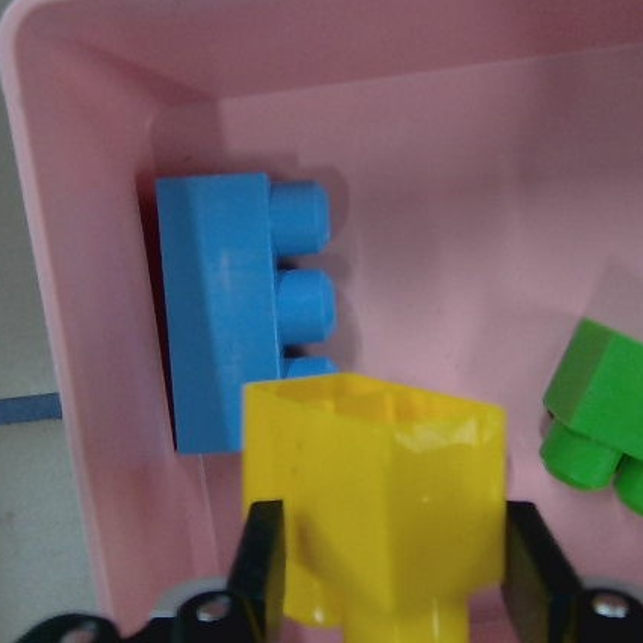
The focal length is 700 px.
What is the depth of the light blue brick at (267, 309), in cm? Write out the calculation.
Physical span ≈ 5.8 cm
Opposite edges: (165, 317), (334, 305)
Span in pixels = √((334 - 165)² + (317 - 305)²) = 169 px
Distance from the camera = focal length × physical span / span in pixels = 700 × 5.8 / 169 = 24.0 cm
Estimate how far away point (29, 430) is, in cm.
27.6
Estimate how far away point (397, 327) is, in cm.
27.5
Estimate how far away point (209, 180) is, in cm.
23.6
